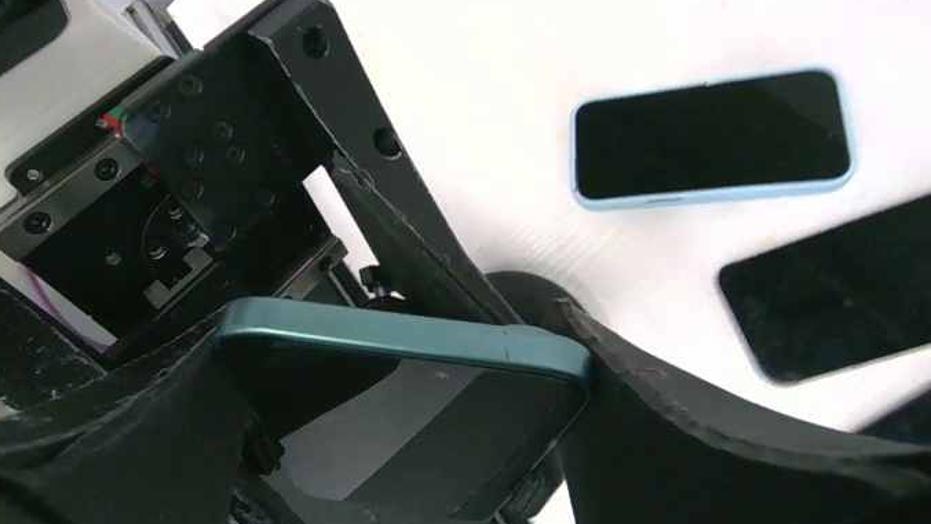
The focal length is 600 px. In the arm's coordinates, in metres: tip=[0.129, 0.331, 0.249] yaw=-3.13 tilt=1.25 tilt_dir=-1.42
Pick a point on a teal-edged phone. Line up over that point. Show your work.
Teal-edged phone: at (435, 401)
Spot straight below the gripper: (569, 392)
Gap right in the picture ≈ 0.016 m (measured in the arm's xy plane; from this camera angle, the point appears left of the landing spot)
Gap up in the picture ≈ -0.024 m
Picture right, in the arm's axes = (cos(yaw), sin(yaw)) = (cos(-3.13), sin(-3.13)) = (-1.000, -0.012)
Picture up, in the arm's axes = (-sin(yaw), cos(yaw)) = (0.012, -1.000)
Move = gap right × picture right + gap up × picture up = 0.016 × (-1.000, -0.012) + (-0.024) × (0.012, -1.000) = (-0.016, 0.024) m
Target = tip + move = (0.129, 0.331) + (-0.016, 0.024) = (0.113, 0.355) m
Distance to move = √((-0.016)² + 0.024²) = 0.029 m
Lined up already (within 0.02 m)? 0.029 ≥ 0.02, so no
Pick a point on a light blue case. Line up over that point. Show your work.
Light blue case: at (813, 186)
Spot straight below the gripper: (569, 392)
Gap right in the picture ≈ 0.144 m
Gap up in the picture ≈ 0.105 m
Picture right, in the arm's axes = (cos(yaw), sin(yaw)) = (cos(-3.13), sin(-3.13)) = (-1.000, -0.012)
Picture up, in the arm's axes = (-sin(yaw), cos(yaw)) = (0.012, -1.000)
Move = gap right × picture right + gap up × picture up = 0.144 × (-1.000, -0.012) + 0.105 × (0.012, -1.000) = (-0.143, -0.107) m
Target = tip + move = (0.129, 0.331) + (-0.143, -0.107) = (-0.014, 0.224) m
Distance to move = √((-0.143)² + (-0.107)²) = 0.179 m
Lined up already (within 0.02 m)? 0.179 ≥ 0.02, so no
